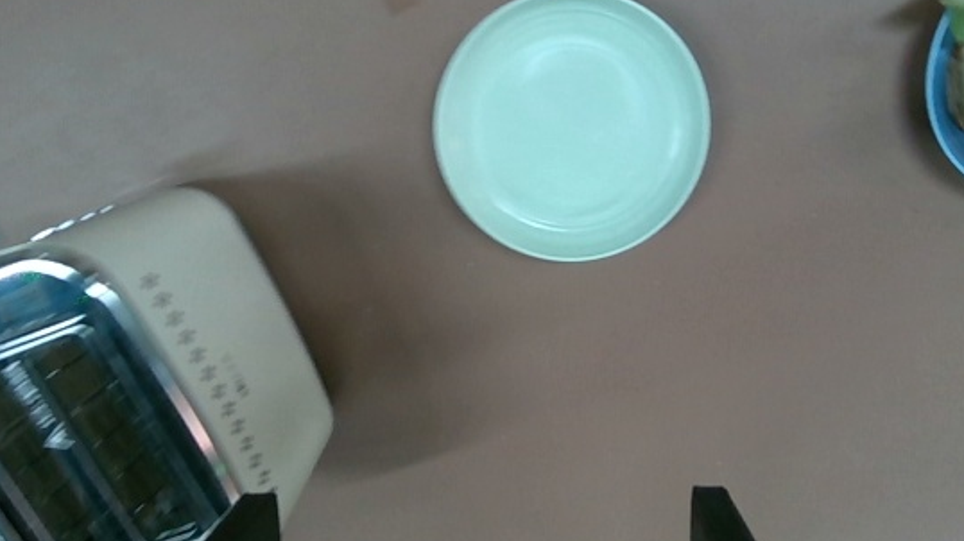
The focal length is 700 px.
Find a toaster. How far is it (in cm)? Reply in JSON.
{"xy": [140, 386], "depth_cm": 39.0}
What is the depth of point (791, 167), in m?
0.540
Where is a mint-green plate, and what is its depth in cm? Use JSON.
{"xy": [574, 122], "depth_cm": 52.2}
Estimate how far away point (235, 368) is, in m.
0.454
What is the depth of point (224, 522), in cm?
13.3
